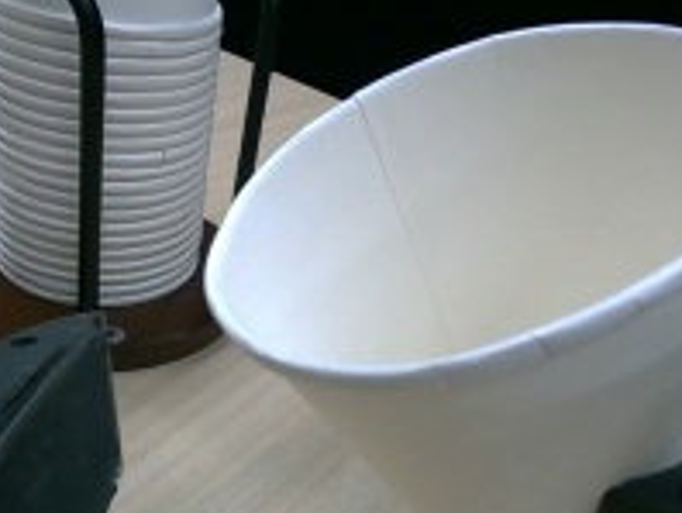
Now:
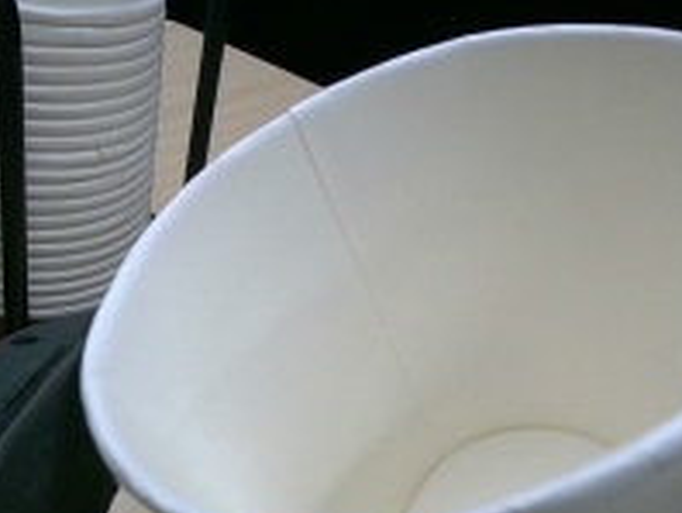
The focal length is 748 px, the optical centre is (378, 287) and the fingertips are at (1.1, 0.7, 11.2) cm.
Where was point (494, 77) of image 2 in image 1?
[518, 67]
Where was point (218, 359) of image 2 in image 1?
[297, 292]
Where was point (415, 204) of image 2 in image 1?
[456, 171]
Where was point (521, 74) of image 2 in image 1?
[540, 64]
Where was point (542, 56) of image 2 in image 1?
[555, 49]
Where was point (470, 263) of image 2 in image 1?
[502, 222]
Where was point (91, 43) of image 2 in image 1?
[159, 54]
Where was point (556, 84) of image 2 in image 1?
[573, 66]
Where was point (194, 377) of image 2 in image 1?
[282, 305]
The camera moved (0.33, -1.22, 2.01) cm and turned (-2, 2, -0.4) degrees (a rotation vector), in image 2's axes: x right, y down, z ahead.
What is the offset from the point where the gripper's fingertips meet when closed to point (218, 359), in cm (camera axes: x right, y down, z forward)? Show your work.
Same point in image 1: (297, 292)
Lens distortion: small
Corrected for the turn = (297, 292) rotated by (2, -2, 0.4) degrees = (270, 265)
Shift in y = 265 - 359 = -94 px
Pixels from centre = 265 - 287 = -22 px
Depth = (focal length * move down - pixels from centre * move ahead) / shift = (748 * (-1.22) - (-22) * 2.01) / (-94) = (-912.56 - (-44.22)) / (-94) = -868.34 / (-94) = 9.2 cm
Right of the camera = (x - centre x) * depth / focal length = (218 - 378) * 9.2 / 748 = -2.0 cm
Down from the camera = (y - centre y) * depth / focal length = (359 - 287) * 9.2 / 748 = 0.9 cm
From the fingertips = (right, down, depth) - fingertips = (-2.0, 0.9, 9.2) - (1.1, 0.7, 11.2) = (-3.1, 0.2, -2.0) cm
Between the fingers? maybe
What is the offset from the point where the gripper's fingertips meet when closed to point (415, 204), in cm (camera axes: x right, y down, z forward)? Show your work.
Same point in image 1: (456, 171)
Lens distortion: small
Corrected for the turn = (456, 171) rotated by (2, -2, 0.4) degrees = (431, 145)
Shift in y = 145 - 204 = -59 px
Pixels from centre = 145 - 287 = -142 px
Depth = (focal length * move down - pixels from centre * move ahead) / shift = (748 * (-1.22) - (-142) * 2.01) / (-59) = (-912.56 - (-285.42)) / (-59) = -627.14 / (-59) = 10.6 cm
Right of the camera = (x - centre x) * depth / focal length = (415 - 378) * 10.6 / 748 = 0.5 cm
Down from the camera = (y - centre y) * depth / focal length = (204 - 287) * 10.6 / 748 = -1.2 cm
From the fingertips = (right, down, depth) - fingertips = (0.5, -1.2, 10.6) - (1.1, 0.7, 11.2) = (-0.6, -1.9, -0.6) cm
Between the fingers? no
